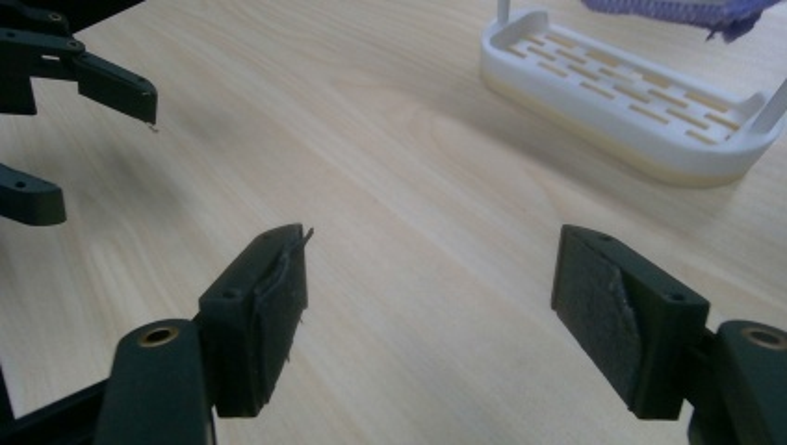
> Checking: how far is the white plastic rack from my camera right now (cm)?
20.9 centimetres
